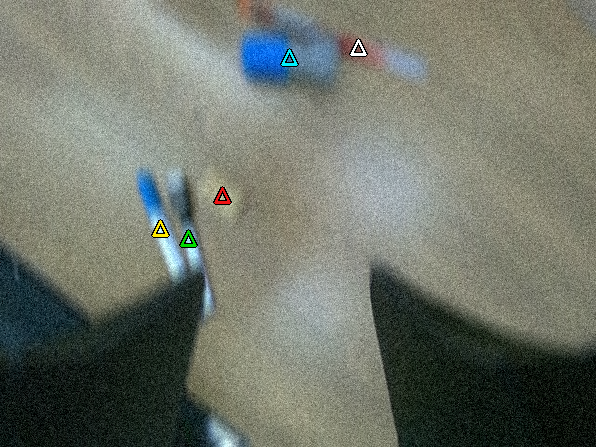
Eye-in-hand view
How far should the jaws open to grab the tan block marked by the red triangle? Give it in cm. 3.4 cm
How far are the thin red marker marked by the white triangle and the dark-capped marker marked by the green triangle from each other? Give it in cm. 19.1 cm
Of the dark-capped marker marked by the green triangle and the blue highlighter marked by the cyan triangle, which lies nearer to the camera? the blue highlighter
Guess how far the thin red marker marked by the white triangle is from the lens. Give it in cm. 26.5 cm
